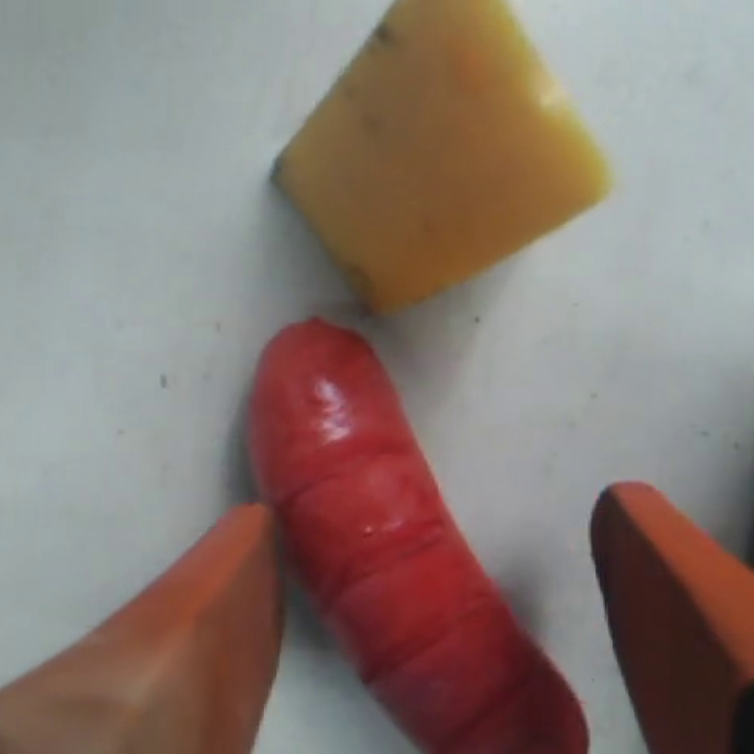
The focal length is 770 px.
The gripper is lined up with the cheese at x=440, y=150 once it moves 0.2cm to the left and 6.2cm up.
Measured from the camera, the cheese at x=440, y=150 is 9.8cm away.
